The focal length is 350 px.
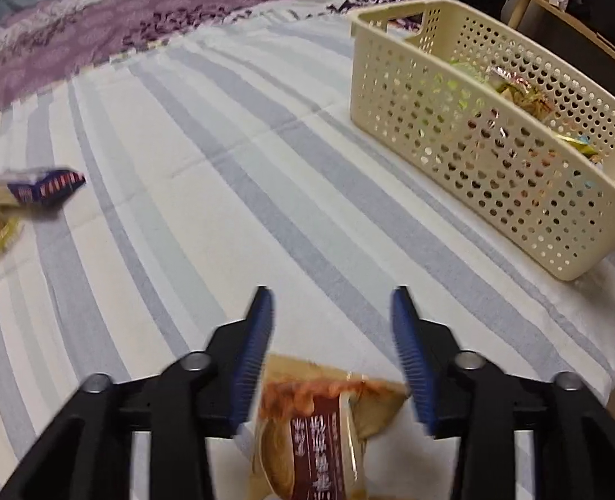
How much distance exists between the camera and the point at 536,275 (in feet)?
0.74

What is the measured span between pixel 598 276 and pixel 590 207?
4.41 inches

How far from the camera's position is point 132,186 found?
0.825 ft

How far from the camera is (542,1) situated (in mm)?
461

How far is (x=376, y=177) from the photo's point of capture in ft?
0.88

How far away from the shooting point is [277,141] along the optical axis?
285mm

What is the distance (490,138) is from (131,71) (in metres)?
0.44

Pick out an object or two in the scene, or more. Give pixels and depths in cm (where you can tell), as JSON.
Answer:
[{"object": "dark red band", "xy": [319, 451]}, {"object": "dark blue packet", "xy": [30, 190]}, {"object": "blue-and-white striped cloth", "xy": [198, 156], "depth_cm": 27.3}]

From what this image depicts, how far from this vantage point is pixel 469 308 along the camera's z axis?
210mm

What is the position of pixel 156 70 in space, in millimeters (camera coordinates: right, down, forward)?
(-201, -225, 375)

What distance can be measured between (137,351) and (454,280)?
0.21 meters

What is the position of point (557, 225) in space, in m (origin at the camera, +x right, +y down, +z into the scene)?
(0.175, -0.013, 0.197)

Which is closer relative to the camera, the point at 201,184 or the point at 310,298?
the point at 310,298

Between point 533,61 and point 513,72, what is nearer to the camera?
point 533,61

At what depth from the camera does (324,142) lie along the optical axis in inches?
11.33

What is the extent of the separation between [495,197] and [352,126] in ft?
0.48

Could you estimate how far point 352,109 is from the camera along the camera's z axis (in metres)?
0.30

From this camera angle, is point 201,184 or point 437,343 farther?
point 201,184
